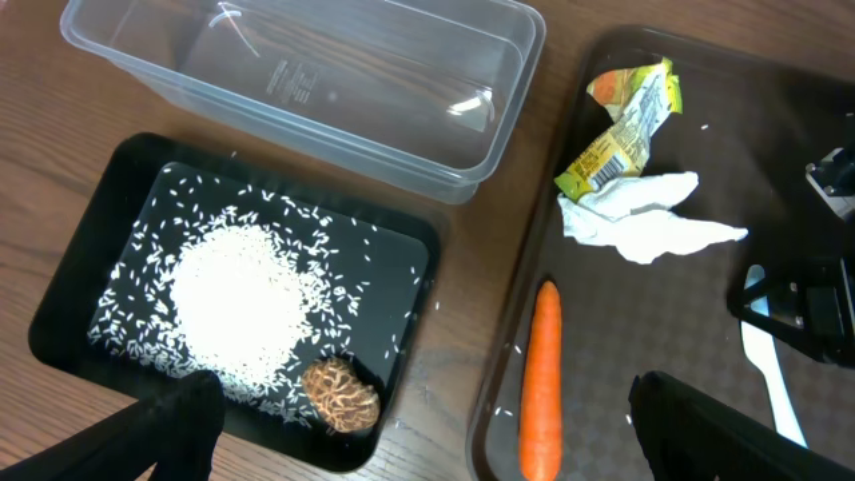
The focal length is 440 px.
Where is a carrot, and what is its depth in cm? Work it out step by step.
Location: (541, 441)
Edges: (524, 380), (560, 380)
Apparent size = 560 - 524 = 36 px
Real size ≈ 2.6 cm
Distance = focal length × real size / apparent size = 440 × 2.6 / 36 = 31.8 cm
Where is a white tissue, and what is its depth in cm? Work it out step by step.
Location: (621, 218)
Edges: (642, 177), (661, 254)
Apparent size = √((661 - 642)² + (254 - 177)²) = 79 px
Real size ≈ 5.9 cm
Distance = focal length × real size / apparent size = 440 × 5.9 / 79 = 32.9 cm
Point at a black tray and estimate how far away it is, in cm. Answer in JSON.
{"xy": [405, 247], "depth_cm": 35.6}
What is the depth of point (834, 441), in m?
0.316
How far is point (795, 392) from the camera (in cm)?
32.4
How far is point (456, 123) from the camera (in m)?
0.373
